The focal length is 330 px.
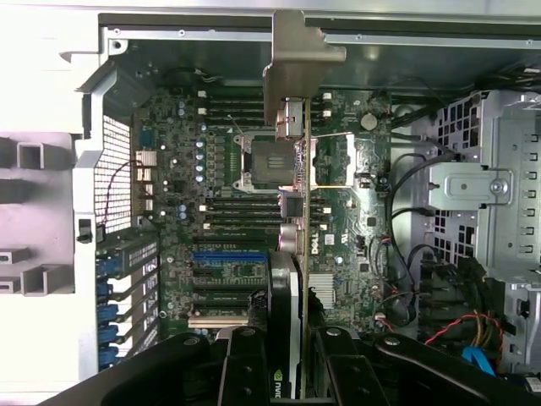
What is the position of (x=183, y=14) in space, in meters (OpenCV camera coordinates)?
(-0.065, -0.146, 0.251)

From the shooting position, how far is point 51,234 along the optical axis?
1.376 feet

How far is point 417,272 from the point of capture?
0.410 metres

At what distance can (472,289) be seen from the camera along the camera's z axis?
339 mm

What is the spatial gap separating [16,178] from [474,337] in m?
0.558

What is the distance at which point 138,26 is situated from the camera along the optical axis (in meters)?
0.252

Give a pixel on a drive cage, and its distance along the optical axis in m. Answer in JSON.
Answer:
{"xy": [499, 194], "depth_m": 0.334}

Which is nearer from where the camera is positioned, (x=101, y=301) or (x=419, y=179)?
(x=101, y=301)

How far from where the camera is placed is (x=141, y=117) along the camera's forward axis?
38.0 centimetres

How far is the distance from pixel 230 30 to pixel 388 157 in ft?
0.810

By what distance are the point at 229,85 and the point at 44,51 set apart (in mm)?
240

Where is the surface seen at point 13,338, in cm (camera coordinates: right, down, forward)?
(-33.3, 17.2, 42.9)

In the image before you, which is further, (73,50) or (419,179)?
(419,179)

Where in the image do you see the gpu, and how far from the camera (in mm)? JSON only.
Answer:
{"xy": [293, 280], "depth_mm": 130}

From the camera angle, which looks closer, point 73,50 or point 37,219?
point 73,50

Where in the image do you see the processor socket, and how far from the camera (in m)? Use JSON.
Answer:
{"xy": [266, 161], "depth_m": 0.405}

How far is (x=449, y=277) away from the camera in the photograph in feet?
1.085

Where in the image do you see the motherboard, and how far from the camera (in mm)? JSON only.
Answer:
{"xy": [170, 169], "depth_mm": 404}

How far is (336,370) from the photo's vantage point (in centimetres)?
8.4

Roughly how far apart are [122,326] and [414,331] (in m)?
0.335

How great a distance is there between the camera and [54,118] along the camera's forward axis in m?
0.416
